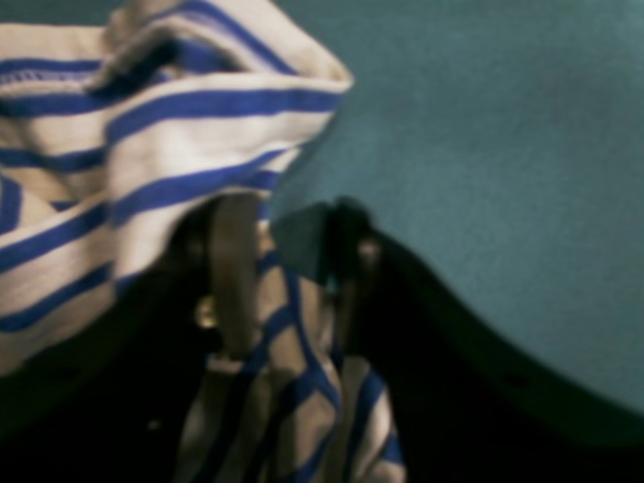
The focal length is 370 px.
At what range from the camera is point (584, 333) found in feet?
0.40

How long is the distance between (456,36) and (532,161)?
0.136ft

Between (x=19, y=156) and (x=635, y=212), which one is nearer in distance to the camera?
(x=19, y=156)

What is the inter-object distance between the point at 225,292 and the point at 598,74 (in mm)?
118

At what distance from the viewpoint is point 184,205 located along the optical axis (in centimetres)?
9.1

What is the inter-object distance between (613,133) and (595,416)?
3.74 inches

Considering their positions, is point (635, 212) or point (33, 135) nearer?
point (33, 135)

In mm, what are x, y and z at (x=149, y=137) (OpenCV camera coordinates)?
(-42, -26, 87)

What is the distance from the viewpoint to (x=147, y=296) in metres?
0.07

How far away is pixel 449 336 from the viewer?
6.4 cm

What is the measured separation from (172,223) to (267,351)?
0.04m

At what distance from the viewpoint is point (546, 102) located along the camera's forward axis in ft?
0.36

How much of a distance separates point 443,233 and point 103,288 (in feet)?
0.32

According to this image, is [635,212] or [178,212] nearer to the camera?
[178,212]

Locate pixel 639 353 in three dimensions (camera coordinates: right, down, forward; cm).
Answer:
(10.2, 3.6, 12.6)

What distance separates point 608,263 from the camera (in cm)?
12.0

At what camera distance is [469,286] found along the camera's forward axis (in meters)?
0.12

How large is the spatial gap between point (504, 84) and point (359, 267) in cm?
6.8

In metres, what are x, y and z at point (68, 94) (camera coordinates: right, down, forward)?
(-0.066, -0.038, 0.089)

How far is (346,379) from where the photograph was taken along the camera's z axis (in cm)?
10.2

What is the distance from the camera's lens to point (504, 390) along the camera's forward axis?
0.179 feet
